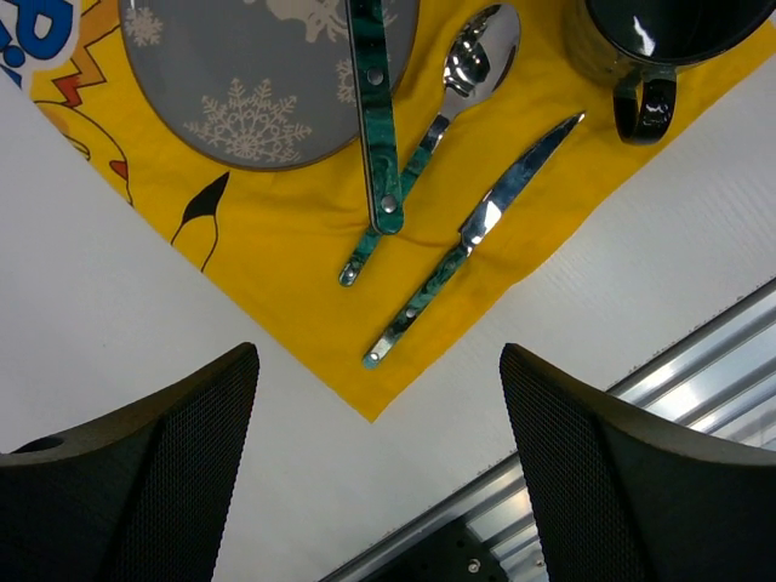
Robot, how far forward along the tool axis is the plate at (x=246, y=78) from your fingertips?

Still 25.3 cm.

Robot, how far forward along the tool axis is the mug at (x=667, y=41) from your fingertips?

Still 21.8 cm.

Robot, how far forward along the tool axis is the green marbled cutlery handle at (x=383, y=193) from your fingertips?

Still 6.1 cm.

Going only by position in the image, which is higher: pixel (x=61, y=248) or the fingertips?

Pixel (x=61, y=248) is higher in the image.

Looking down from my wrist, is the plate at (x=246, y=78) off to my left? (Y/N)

Y

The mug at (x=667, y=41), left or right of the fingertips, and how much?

17.4 cm to the right.

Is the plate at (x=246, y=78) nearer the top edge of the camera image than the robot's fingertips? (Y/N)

Y.

